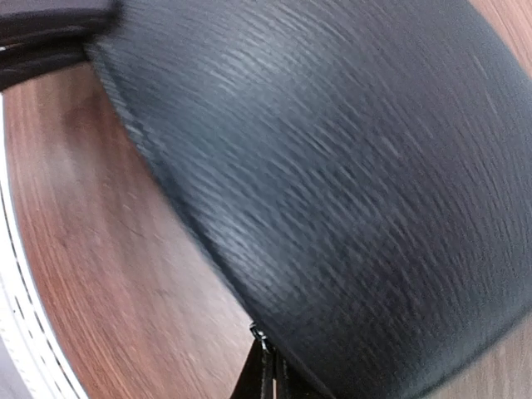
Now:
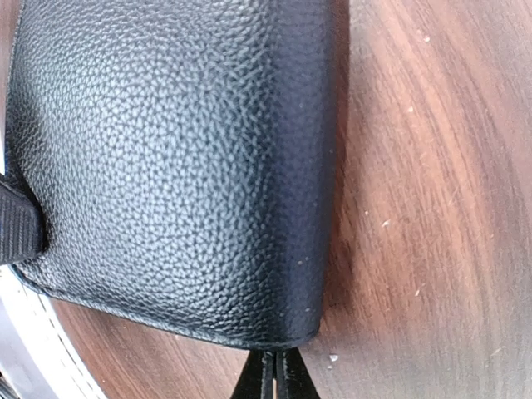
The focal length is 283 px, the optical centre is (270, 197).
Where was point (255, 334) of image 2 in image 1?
moved
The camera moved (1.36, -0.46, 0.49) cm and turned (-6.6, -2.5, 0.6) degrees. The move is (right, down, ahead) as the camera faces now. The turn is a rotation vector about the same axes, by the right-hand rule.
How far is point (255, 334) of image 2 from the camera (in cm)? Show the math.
Match in image 1: it moved, so can't triangulate
Estimated depth ~ 7.3 cm
